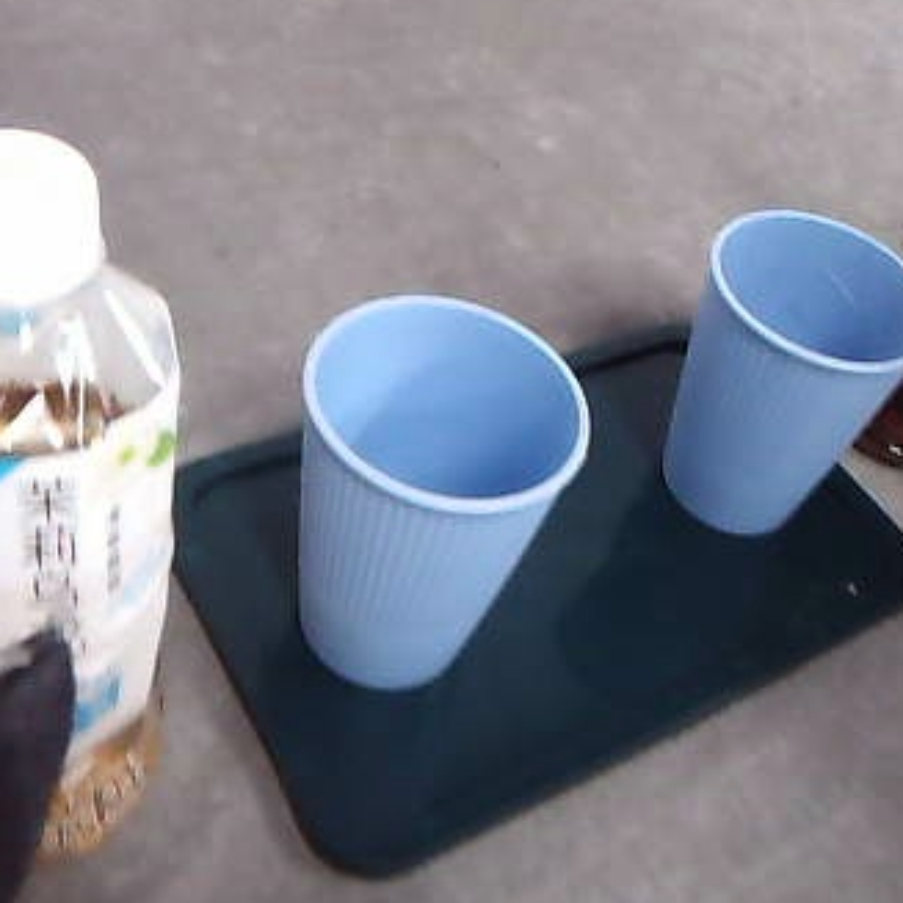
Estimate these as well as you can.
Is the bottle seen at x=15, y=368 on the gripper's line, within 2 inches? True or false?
false
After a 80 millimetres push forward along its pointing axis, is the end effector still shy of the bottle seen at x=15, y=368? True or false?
true
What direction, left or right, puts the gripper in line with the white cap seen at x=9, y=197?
left
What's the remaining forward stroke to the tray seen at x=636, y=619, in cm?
29.1
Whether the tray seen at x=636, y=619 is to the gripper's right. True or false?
true
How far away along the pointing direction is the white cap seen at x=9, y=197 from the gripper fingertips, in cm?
11.8
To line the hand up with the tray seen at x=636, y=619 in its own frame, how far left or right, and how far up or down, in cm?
right: 3.3, down: 17.9
